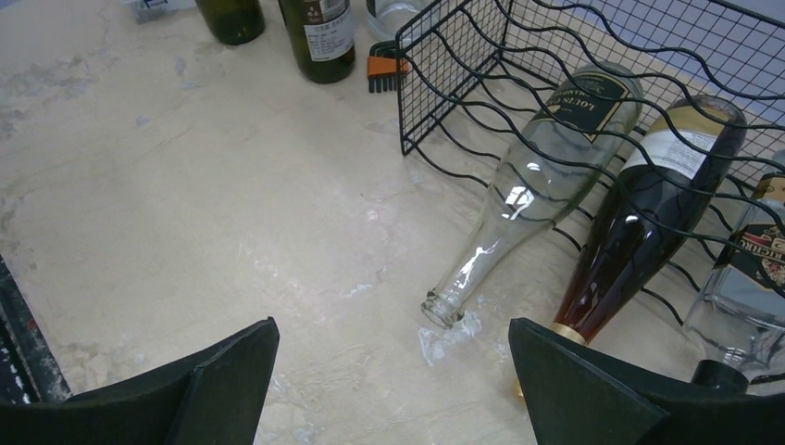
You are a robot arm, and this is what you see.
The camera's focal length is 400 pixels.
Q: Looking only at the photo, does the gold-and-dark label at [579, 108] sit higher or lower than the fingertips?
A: The gold-and-dark label at [579, 108] is higher in the photo.
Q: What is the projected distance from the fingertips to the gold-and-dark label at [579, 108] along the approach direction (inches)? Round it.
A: In the pointing direction, the distance still to close between the jaws and the gold-and-dark label at [579, 108] is 10in.
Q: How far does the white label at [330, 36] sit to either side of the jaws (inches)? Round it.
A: I need to move sideways to line up with the white label at [330, 36], and the move is 3in left.
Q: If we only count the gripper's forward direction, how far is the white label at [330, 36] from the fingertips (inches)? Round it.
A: Looking down the gripper's axis, the fingertips are behind the white label at [330, 36] by 15in.
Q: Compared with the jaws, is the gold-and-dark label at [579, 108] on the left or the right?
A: With respect to the fingers, the gold-and-dark label at [579, 108] is located on the right.
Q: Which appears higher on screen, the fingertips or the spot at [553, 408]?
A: In the picture, the fingertips appear higher than the spot at [553, 408].
